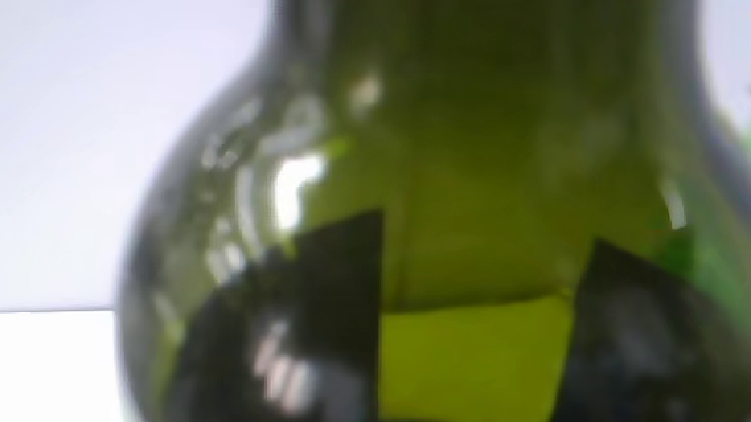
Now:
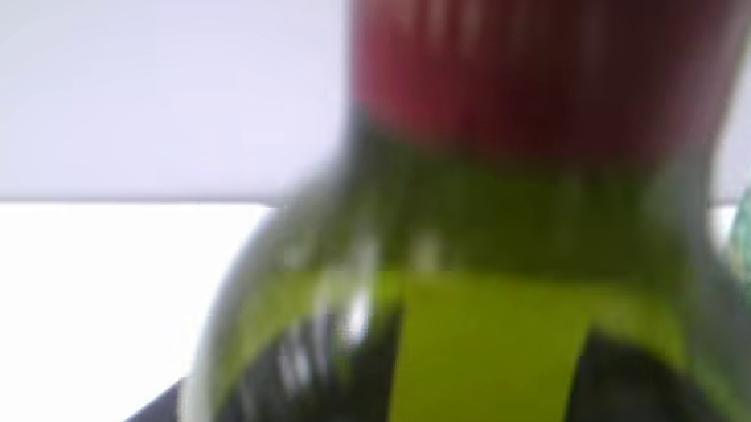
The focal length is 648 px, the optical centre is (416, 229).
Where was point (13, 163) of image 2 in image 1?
[79, 281]
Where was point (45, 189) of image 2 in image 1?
[103, 301]
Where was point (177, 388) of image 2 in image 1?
on the gripper
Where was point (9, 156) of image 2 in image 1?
[76, 276]
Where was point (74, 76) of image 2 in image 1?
[131, 214]
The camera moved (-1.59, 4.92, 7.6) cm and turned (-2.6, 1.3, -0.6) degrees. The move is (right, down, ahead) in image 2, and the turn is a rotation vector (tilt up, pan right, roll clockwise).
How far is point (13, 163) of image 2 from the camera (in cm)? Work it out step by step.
Match in image 1: (79, 281)
Lens distortion: small
Without the rotation = (79, 281) rotated by (2.6, -1.3, 0.6) degrees = (61, 248)
Parallax in y = 248 - 163 = 85 px
Pixels from centre = 248 - 229 = 19 px
Depth = (focal length · move down - pixels from centre · move ahead) / parallax = (648 · 4.92 - 19 · 7.6) / 85 = (3188.16 - 144.4) / 85 = 3043.76 / 85 = 35.8 cm
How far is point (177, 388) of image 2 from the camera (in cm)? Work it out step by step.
Match in image 1: it moves with the camera, so can't triangulate
Depth by eye ≈ 10.2 cm
